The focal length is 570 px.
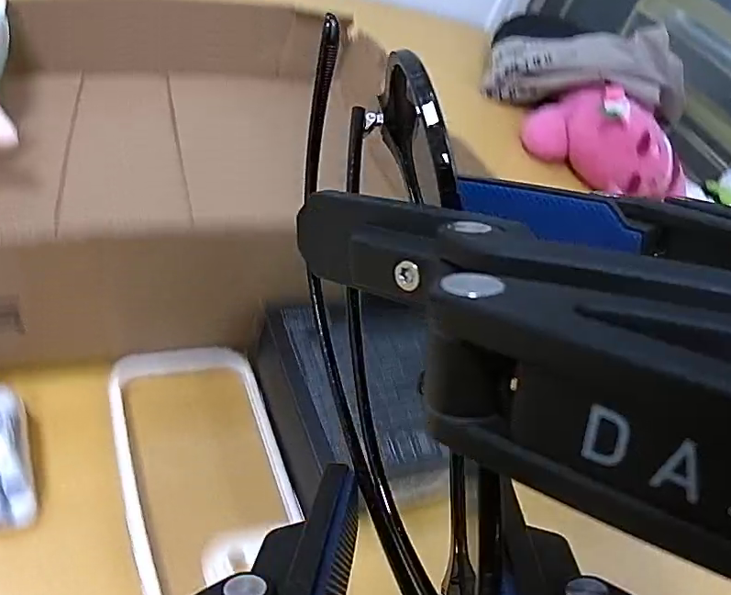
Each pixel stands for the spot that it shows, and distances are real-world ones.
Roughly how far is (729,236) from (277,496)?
21.5cm

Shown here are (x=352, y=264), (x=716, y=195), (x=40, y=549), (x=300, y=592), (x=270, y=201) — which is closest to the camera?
(x=300, y=592)

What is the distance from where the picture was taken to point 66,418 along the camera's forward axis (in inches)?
9.45

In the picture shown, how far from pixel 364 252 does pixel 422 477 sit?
0.531 feet

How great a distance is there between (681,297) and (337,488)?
75 millimetres

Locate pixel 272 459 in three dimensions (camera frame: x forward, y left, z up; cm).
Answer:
(25.7, 4.5, -7.6)

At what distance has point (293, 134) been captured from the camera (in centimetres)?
47.3

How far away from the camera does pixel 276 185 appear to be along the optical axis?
0.411 metres

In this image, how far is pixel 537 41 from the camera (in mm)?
752

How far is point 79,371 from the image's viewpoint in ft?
0.851

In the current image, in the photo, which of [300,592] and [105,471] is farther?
[105,471]

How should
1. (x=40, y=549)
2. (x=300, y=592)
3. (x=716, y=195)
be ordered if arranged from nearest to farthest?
(x=300, y=592) < (x=40, y=549) < (x=716, y=195)

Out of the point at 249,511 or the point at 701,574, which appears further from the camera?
the point at 701,574

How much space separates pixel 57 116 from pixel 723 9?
3.239ft

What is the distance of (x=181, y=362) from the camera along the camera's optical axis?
27.6cm

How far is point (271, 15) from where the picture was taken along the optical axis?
0.495m

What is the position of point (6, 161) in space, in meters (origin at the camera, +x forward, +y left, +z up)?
(0.338, 0.258, 0.100)

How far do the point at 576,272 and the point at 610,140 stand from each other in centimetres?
58.2

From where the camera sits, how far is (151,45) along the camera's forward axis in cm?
46.7

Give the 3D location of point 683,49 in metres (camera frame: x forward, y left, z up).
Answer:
(0.834, -0.563, 0.463)

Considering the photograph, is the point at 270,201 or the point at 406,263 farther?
the point at 270,201

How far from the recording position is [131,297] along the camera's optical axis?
0.785ft

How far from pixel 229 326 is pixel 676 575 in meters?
0.295
